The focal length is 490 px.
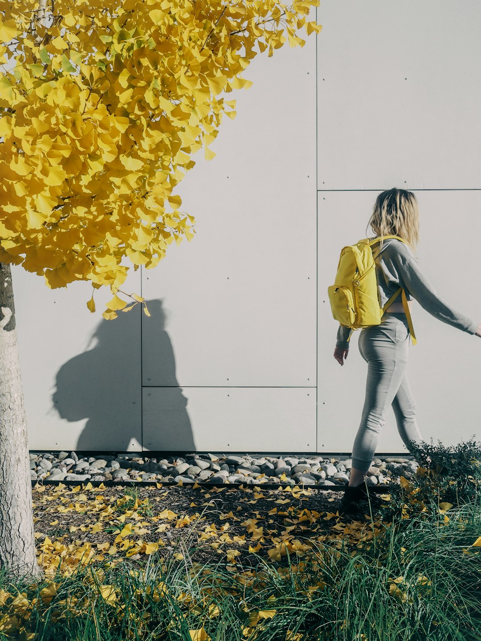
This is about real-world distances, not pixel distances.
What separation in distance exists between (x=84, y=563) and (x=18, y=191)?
5.67 ft

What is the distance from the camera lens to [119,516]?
3092mm

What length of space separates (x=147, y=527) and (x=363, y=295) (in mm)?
1878

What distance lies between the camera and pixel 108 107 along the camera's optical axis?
163cm

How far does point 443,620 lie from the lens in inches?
64.4

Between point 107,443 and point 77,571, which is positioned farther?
point 107,443

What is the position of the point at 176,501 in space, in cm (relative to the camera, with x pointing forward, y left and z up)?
(334, 43, -122)

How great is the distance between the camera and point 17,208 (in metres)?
1.36

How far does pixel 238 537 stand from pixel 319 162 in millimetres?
3111

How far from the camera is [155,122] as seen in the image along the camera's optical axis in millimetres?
1562

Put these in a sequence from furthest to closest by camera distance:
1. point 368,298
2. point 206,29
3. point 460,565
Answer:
point 368,298, point 460,565, point 206,29

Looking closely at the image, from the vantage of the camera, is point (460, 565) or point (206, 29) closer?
point (206, 29)

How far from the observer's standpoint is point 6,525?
7.46ft

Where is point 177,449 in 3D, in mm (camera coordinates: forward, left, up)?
(4461, 568, -1166)

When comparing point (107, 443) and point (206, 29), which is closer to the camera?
point (206, 29)

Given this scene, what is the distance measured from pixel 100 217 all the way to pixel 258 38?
2.86 ft

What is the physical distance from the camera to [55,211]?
1521 mm

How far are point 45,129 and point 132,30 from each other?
42cm

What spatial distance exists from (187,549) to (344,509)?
105 centimetres

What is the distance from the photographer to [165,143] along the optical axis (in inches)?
61.7

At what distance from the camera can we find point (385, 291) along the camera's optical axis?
3049 mm

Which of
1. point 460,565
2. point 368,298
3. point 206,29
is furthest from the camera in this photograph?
point 368,298

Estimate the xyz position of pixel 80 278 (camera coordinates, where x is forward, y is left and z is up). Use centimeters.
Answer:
(165, 53, 14)
